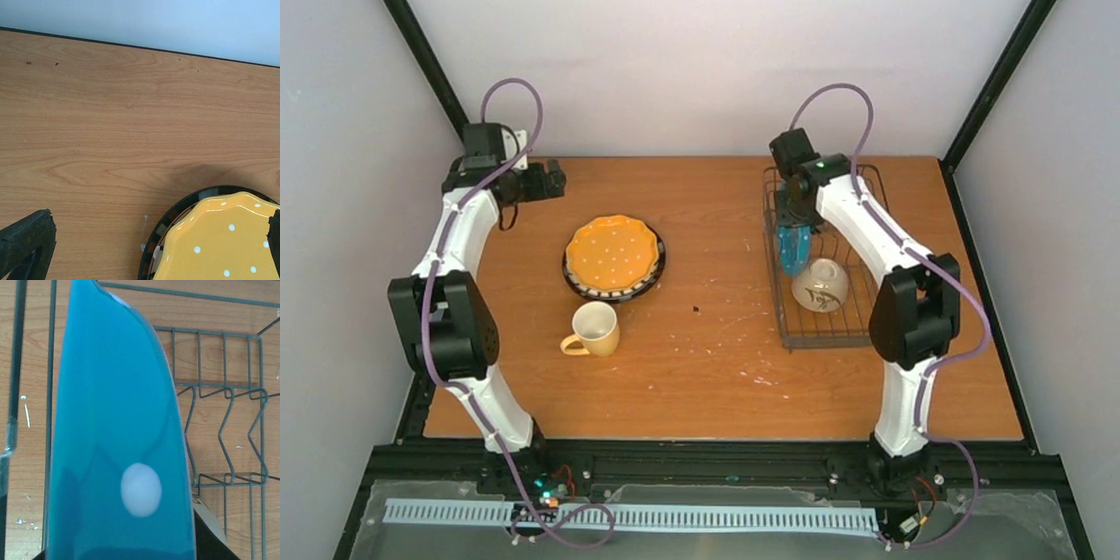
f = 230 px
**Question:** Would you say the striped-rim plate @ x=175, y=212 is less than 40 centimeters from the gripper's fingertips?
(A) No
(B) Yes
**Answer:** (B) Yes

